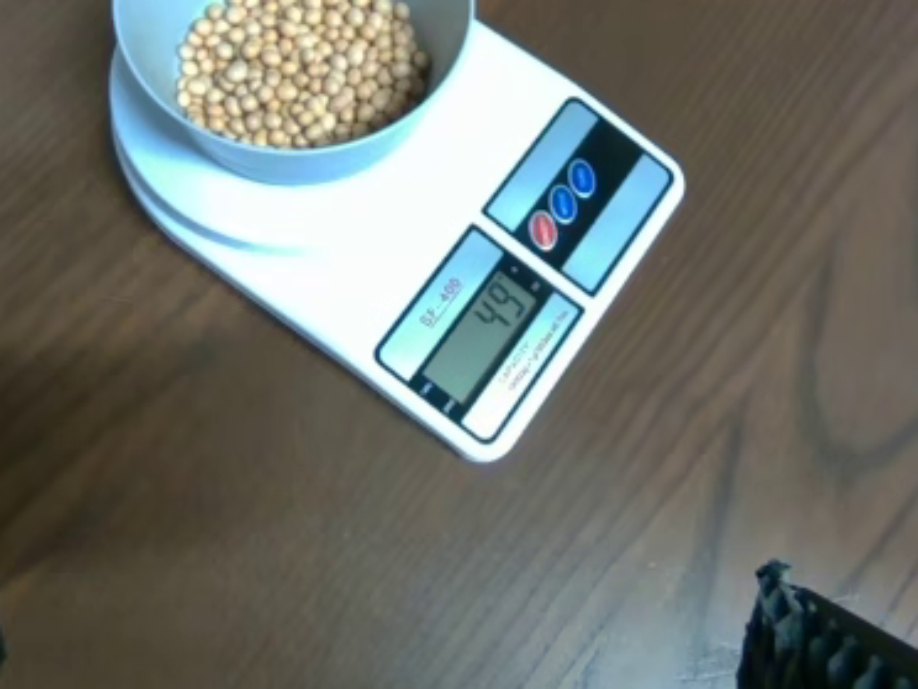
[INFO] the scale seen at (445, 263) side-to-side offset from the jaws (cm): 3 to the right
[INFO] sideways offset of the display seen at (487, 329) from fingertips (cm): 4 to the right
[INFO] the display seen at (487, 329) offset from the gripper tips along pointing direction (cm): 21
[INFO] end effector to the scale seen at (445, 263) axial (cm): 22
